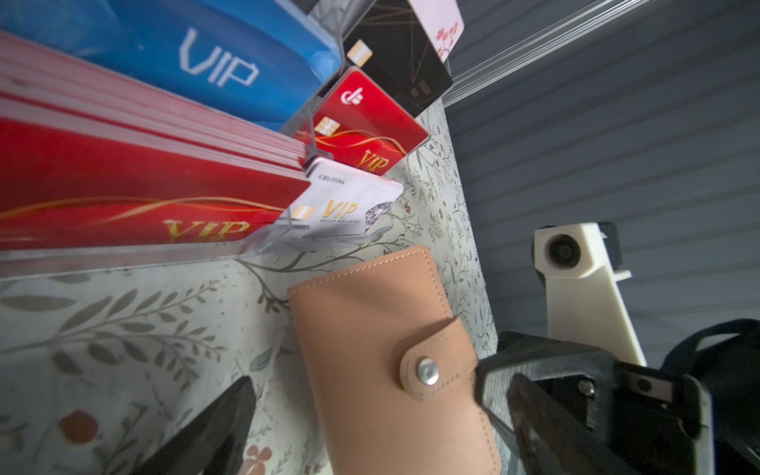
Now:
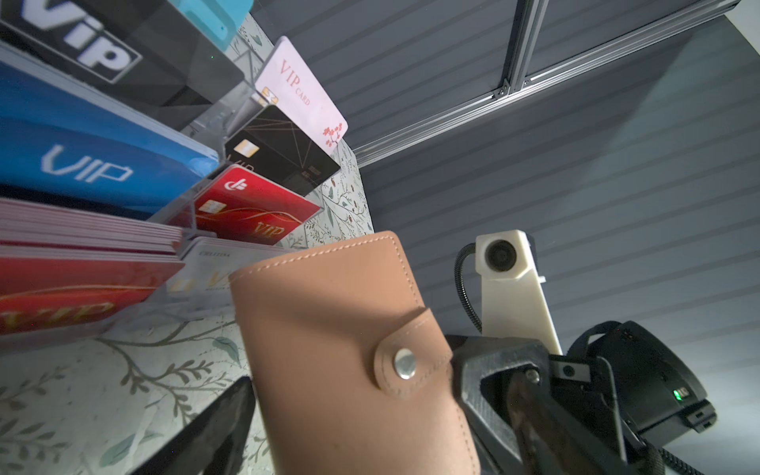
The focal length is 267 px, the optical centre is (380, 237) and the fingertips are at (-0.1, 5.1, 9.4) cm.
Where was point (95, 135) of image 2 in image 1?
[227, 14]
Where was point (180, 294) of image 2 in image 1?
[301, 221]
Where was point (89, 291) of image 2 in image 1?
[229, 206]
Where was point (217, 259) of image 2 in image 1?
[333, 186]
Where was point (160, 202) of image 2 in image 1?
[281, 117]
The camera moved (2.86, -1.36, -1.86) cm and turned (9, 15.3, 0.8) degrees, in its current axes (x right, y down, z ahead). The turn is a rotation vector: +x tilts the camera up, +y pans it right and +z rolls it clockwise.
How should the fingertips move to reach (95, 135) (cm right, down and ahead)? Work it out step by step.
Same point in image 1: (227, 14)
Lens distortion: small
With the camera's turn undone = (227, 14) rotated by (-9, -15.3, -0.8) degrees = (138, 44)
Parallax in y = 44 - 135 = -91 px
Pixels from centre = 44 - 237 = -193 px
Depth = (focal length * move down - pixels from centre * move ahead) / parallax = (267 * (-1.36) - (-193) * (-1.86)) / (-91) = (-363.12 - 358.98) / (-91) = -722.1 / (-91) = 7.9 cm
Right of the camera = (x - centre x) * depth / focal length = (95 - 380) * 7.9 / 267 = -8.4 cm
Down from the camera = (y - centre y) * depth / focal length = (135 - 237) * 7.9 / 267 = -3.0 cm
Offset = (right, down, depth) - fingertips = (-8.4, -3.0, 7.9) - (-0.1, 5.1, 9.4) = (-8.3, -8.1, -1.5) cm
Between the fingers? no
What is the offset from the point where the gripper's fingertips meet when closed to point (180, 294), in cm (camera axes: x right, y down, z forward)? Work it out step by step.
Same point in image 1: (301, 221)
Lens distortion: small
With the camera's turn undone = (301, 221) rotated by (-9, -15.3, -0.8) degrees = (214, 266)
Parallax in x = 214 - 180 = 34 px
Pixels from centre = 214 - 380 = -166 px
Depth = (focal length * move right - pixels from centre * move ahead) / parallax = (267 * 2.86 - (-166) * (-1.86)) / 34 = (763.62 - 308.76) / 34 = 454.86 / 34 = 13.4 cm
Right of the camera ~ -10.0 cm
Down from the camera ~ 2.6 cm
Offset = (right, down, depth) - fingertips = (-10.0, 2.6, 13.4) - (-0.1, 5.1, 9.4) = (-9.9, -2.5, 4.0) cm
Between the fingers? no
